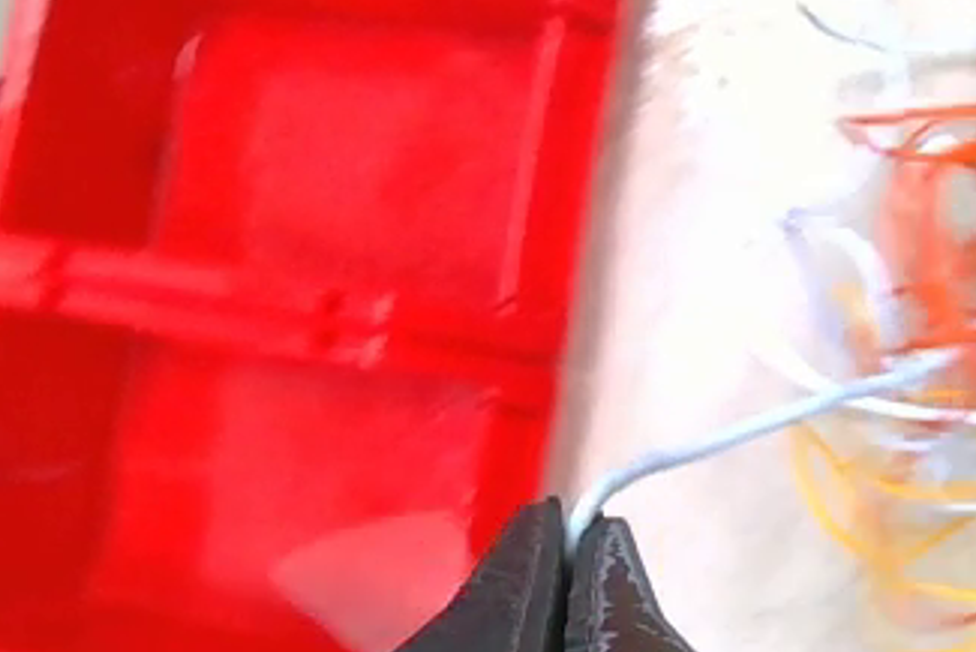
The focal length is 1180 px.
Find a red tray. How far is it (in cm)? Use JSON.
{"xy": [244, 407], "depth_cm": 41.3}
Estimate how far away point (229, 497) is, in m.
0.411
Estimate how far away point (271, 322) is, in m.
0.330
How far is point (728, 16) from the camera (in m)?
0.395
